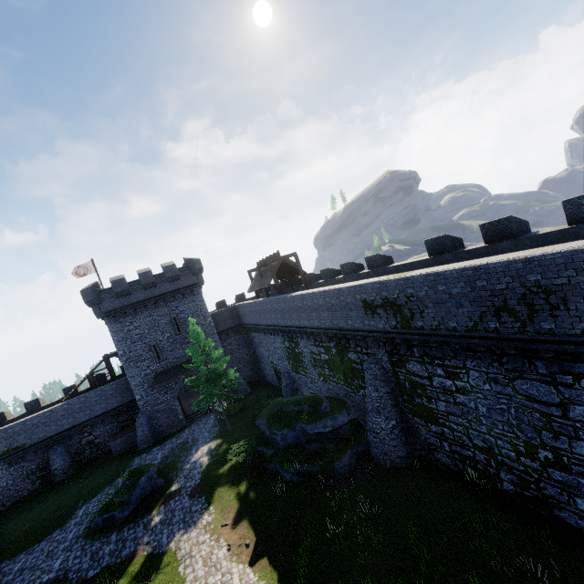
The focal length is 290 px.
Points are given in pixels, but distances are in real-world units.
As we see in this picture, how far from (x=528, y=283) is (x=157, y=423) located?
33.5 meters

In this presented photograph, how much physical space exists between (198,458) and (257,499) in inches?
340

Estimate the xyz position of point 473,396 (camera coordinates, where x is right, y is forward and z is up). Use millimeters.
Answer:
(7521, 12125, -4338)

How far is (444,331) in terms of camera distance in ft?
38.2

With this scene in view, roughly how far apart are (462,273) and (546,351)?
3.34 meters

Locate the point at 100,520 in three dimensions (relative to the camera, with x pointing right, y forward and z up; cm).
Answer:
(-1227, 1873, -1467)

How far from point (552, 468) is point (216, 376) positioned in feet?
71.1

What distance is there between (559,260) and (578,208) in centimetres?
442

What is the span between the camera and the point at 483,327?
10.3m

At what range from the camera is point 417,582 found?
10.3 m

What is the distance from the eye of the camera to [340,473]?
54.4ft

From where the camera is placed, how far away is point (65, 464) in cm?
2912

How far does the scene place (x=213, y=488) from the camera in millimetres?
19281

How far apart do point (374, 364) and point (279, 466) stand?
29.0ft

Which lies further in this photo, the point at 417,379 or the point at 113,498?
the point at 113,498

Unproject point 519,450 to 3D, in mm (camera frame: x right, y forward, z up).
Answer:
(8686, 11141, -6040)

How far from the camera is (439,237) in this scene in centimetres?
1520

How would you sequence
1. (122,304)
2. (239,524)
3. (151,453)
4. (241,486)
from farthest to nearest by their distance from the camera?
(122,304) → (151,453) → (241,486) → (239,524)

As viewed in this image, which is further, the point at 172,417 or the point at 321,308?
the point at 172,417

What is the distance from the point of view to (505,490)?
12297 mm

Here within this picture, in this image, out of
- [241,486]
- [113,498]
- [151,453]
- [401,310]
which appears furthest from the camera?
[151,453]

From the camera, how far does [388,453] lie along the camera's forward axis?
16.1m

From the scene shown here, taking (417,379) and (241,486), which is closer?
(417,379)
